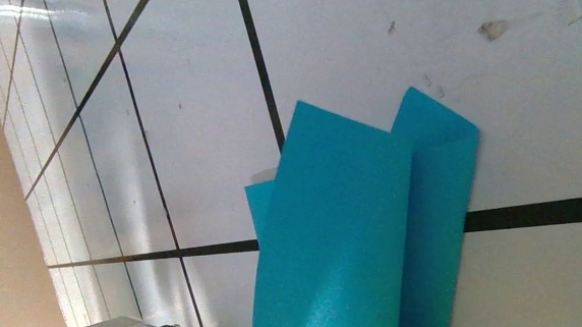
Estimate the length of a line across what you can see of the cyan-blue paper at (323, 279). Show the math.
Real size ~ 3.0 cm
Endpoints: (257, 274), (400, 286)
Size in the image = sqrt((400 - 257)**2 + (286 - 274)**2) = 144 px
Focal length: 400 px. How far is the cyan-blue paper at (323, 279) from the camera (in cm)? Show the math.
Distance = focal length * real size / size in the image = 400 * 3.0 / 144 = 8.3 cm
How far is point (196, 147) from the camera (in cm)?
15.1
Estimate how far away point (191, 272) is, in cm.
18.5
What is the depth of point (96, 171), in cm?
26.3
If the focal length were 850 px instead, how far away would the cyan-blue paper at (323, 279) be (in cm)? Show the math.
Distance = focal length * real size / size in the image = 850 * 3.0 / 144 = 17.7 cm
